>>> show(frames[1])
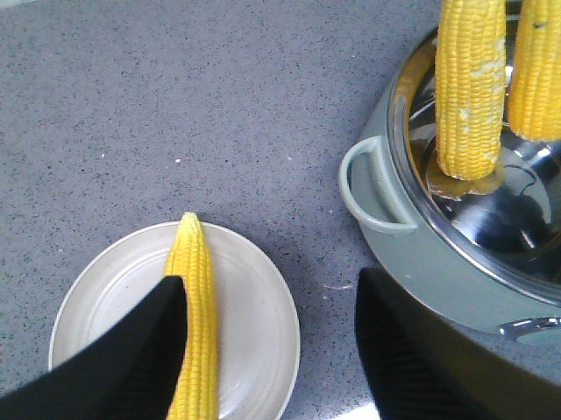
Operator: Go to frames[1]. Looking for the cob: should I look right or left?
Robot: right
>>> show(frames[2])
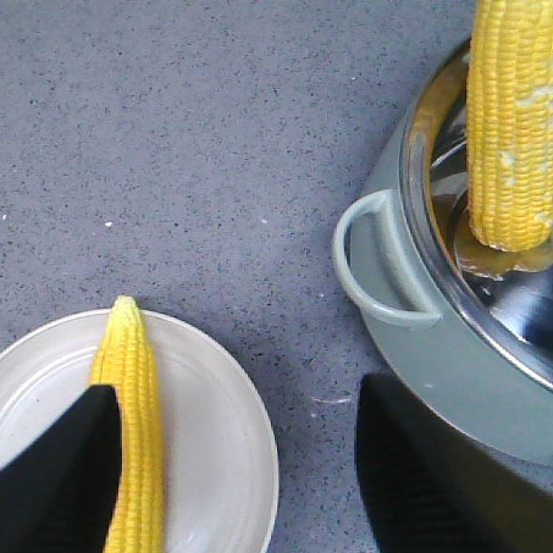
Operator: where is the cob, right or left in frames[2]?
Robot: right
